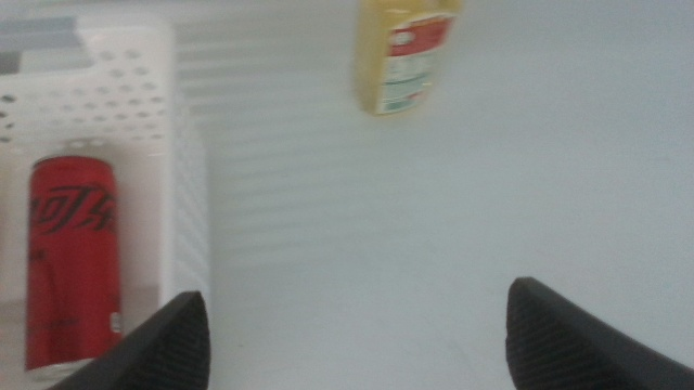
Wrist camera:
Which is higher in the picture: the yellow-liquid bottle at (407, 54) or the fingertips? the yellow-liquid bottle at (407, 54)
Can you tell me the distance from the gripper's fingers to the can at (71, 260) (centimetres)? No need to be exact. 25
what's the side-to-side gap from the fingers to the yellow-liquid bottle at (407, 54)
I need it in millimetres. right: 38
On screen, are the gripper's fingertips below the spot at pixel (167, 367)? no
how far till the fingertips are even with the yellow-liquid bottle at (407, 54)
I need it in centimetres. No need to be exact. 26
